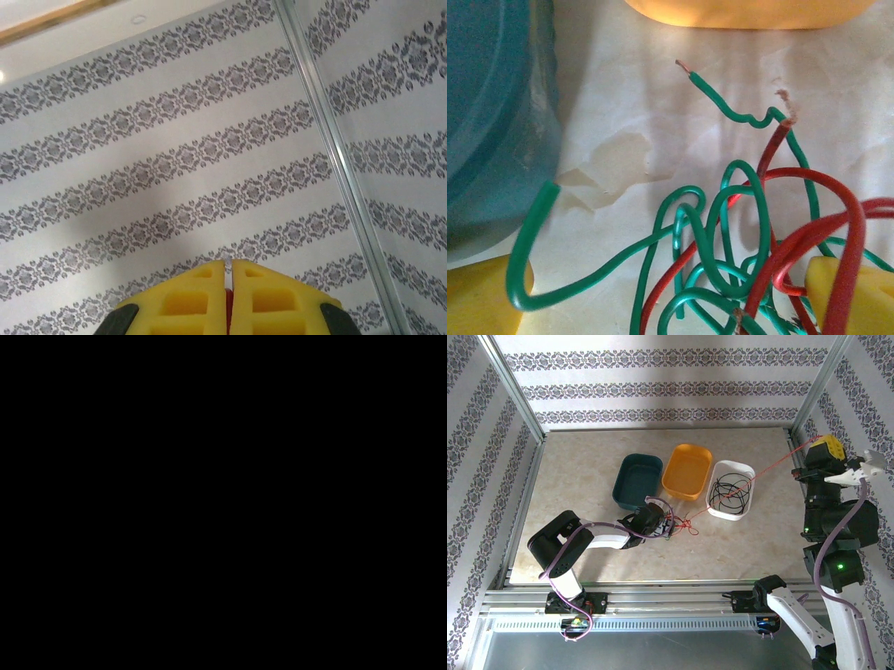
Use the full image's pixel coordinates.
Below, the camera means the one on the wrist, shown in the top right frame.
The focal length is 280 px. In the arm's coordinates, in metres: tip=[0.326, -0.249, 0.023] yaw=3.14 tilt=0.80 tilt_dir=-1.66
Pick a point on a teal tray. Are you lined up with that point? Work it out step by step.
Teal tray: pixel (489, 118)
Going straight down, the gripper lands at: (667, 269)
Gap right in the image ≈ -0.039 m
Gap up in the image ≈ 0.027 m
Image right, in the arm's axes = (cos(yaw), sin(yaw)) = (cos(3.14), sin(3.14)) = (-1.000, 0.002)
Image up, in the arm's axes = (-sin(yaw), cos(yaw)) = (-0.002, -1.000)
Move = gap right × image right + gap up × image up = -0.039 × (-1.000, 0.002) + 0.027 × (-0.002, -1.000) = (0.039, -0.027) m
Goal = tip + move = (0.326, -0.249) + (0.039, -0.027) = (0.365, -0.276) m
Distance to move = √(0.039² + (-0.027)²) = 0.047 m
Lined up (within 0.02 m)? 0.047 ≥ 0.02, so no
